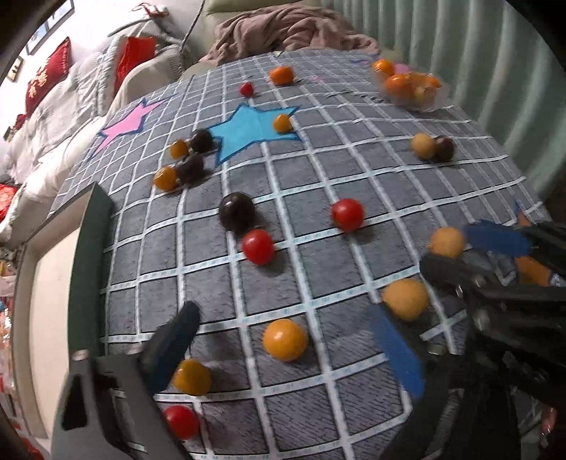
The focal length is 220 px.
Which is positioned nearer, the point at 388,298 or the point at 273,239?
the point at 388,298

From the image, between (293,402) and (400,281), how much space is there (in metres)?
0.087

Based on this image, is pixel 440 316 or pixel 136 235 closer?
pixel 440 316

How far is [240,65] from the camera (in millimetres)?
375

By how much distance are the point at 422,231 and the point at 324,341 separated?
101mm

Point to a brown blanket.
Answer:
[293, 32]

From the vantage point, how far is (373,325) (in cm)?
10.4

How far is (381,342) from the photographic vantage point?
0.091 m

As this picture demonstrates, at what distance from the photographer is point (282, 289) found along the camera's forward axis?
0.411 ft

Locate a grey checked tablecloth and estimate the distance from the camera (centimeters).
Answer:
(318, 268), 13.0 centimeters

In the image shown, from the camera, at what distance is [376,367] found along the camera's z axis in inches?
3.82

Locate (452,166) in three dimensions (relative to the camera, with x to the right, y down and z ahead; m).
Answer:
(0.172, -0.078, 0.167)

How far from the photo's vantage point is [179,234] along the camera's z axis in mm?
152

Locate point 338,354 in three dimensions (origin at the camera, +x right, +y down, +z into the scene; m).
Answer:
(0.028, 0.060, 0.104)

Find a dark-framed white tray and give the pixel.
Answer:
(46,283)

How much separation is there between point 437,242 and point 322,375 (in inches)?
4.09

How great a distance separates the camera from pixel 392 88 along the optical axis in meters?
0.207

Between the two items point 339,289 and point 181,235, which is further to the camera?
point 181,235

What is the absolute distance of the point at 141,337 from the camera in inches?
4.50

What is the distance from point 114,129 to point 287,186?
0.445 meters
